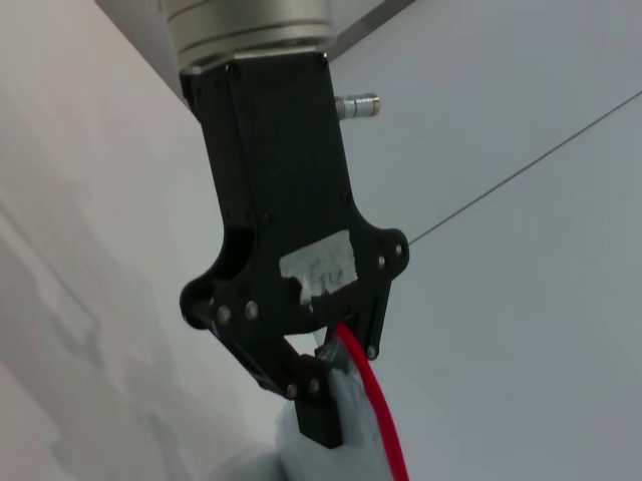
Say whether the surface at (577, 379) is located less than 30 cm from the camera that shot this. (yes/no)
no
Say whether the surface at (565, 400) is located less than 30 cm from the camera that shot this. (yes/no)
no
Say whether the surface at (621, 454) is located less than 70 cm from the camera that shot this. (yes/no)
yes
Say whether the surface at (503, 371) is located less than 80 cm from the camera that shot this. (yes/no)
yes
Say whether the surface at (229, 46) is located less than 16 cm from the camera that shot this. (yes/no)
no
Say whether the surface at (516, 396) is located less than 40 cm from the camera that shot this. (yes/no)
no
